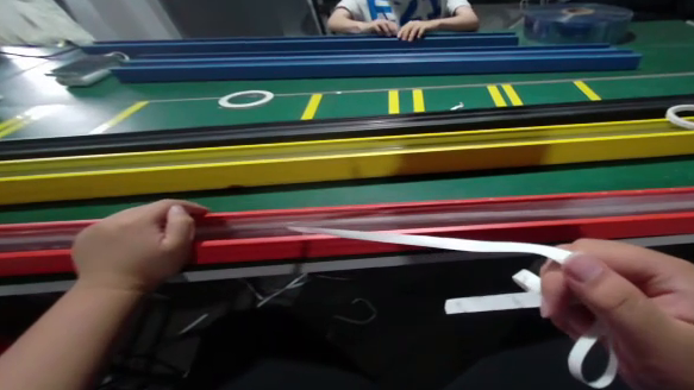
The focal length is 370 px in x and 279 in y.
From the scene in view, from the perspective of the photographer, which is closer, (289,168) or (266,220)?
(266,220)

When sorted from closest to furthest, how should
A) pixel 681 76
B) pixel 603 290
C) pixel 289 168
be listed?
pixel 603 290, pixel 289 168, pixel 681 76

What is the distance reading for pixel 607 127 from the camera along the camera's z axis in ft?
1.572

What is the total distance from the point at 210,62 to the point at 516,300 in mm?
1210

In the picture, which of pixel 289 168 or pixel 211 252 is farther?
pixel 289 168

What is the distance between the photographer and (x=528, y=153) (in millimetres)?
477

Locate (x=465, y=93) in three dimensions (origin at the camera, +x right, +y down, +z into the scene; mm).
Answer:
(261, -307, 793)

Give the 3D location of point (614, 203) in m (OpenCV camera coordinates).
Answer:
(0.318, 0.015, 0.378)

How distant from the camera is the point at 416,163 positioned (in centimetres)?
52.0

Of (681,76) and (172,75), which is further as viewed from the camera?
(172,75)

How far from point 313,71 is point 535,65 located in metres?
0.580

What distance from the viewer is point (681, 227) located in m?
0.342

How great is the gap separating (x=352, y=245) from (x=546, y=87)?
686 millimetres

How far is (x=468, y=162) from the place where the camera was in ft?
1.643

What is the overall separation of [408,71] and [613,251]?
0.940 metres

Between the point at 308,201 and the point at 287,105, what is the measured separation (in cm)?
41.7

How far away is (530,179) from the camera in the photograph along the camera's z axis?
487 mm

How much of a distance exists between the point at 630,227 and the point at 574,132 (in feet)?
0.732

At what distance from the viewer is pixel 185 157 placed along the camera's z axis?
655mm

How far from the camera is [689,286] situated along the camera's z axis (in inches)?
4.73

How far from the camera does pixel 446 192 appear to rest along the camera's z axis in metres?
0.498

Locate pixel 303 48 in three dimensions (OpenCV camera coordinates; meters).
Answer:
(-0.116, -0.576, 1.169)

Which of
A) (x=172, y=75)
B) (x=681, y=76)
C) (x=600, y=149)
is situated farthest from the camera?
(x=172, y=75)
